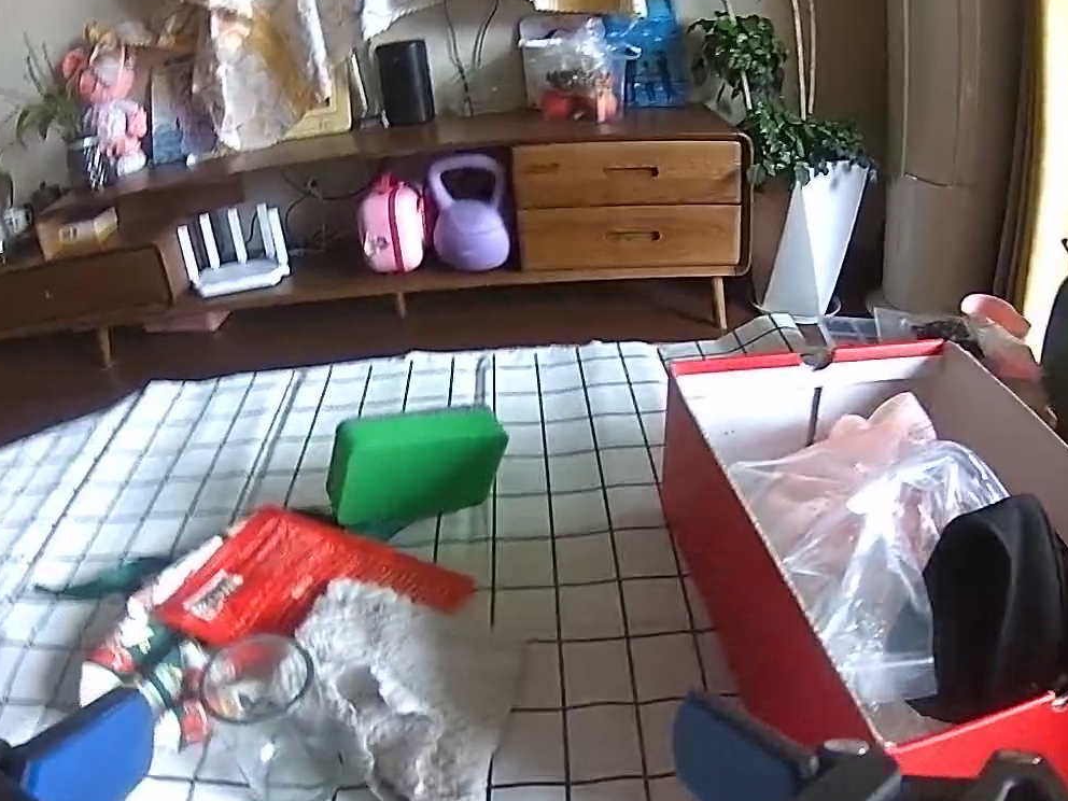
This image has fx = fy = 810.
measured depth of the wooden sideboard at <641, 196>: 160.1 cm
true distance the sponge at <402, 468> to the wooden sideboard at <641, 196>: 136.9 cm
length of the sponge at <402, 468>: 11.3 cm
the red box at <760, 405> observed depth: 46.9 cm
